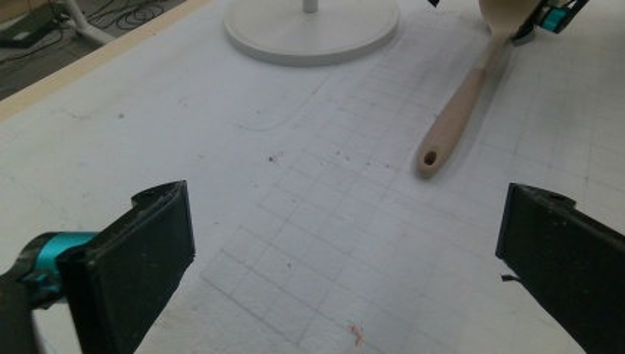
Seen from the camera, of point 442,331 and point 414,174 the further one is point 414,174.
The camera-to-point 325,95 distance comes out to 30.0 centimeters.
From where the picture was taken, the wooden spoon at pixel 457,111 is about 25.8 centimeters away.
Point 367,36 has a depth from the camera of 34.4 centimeters.
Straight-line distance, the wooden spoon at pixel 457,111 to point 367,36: 14.3 centimeters.
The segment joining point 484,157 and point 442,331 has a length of 13.9 centimeters.
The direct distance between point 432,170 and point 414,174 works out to 1.4 centimeters.
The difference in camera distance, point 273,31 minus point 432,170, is 12.9 centimeters.
